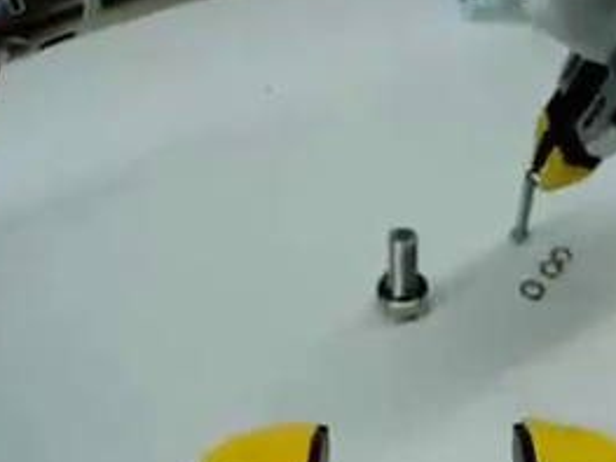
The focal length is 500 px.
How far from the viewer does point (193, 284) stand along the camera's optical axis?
0.401 meters

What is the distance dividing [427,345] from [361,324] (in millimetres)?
50

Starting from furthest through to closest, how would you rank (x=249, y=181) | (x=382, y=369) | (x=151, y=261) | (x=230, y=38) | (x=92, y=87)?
(x=230, y=38)
(x=92, y=87)
(x=249, y=181)
(x=151, y=261)
(x=382, y=369)

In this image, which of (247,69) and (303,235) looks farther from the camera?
(247,69)

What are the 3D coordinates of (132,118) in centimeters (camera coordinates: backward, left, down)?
(-64.6, 24.8, -14.9)

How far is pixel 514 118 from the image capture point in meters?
0.542

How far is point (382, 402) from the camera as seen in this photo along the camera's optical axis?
30.1 centimetres

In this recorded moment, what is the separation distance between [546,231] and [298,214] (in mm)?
221

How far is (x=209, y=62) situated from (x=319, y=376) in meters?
0.605

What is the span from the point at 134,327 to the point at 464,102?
17.95 inches

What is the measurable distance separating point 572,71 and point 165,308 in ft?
1.155

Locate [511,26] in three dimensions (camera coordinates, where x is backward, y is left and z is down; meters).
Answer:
(-0.792, -0.358, -0.373)

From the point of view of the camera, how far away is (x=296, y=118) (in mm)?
588

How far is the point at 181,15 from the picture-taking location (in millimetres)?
1031

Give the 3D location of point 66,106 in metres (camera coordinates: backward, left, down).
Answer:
(-0.720, 0.399, -0.189)

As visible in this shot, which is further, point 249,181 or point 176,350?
point 249,181

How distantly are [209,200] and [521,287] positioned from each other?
29.9 cm

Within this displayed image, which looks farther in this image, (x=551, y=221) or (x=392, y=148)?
(x=392, y=148)

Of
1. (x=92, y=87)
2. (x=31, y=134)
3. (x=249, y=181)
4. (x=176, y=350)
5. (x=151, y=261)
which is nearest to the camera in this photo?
(x=176, y=350)

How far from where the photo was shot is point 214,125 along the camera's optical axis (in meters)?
0.599

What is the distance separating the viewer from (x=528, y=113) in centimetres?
54.6

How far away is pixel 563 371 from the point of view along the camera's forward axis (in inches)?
11.46

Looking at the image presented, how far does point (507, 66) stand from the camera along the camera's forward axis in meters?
0.658
